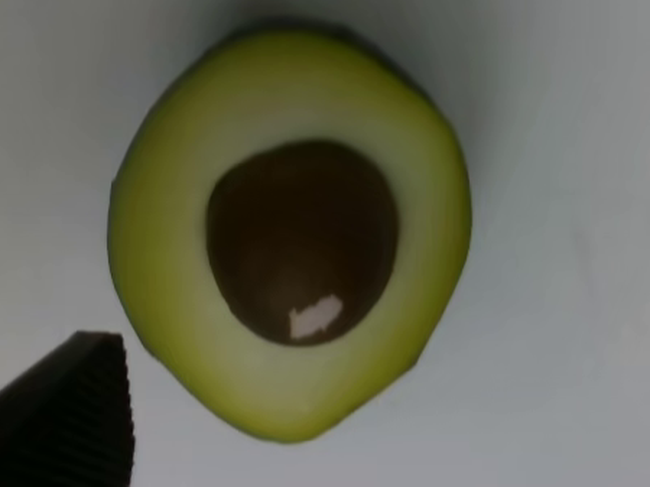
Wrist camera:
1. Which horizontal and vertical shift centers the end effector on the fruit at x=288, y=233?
19 mm left, 9 mm up.
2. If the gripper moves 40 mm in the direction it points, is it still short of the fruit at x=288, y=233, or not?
No.
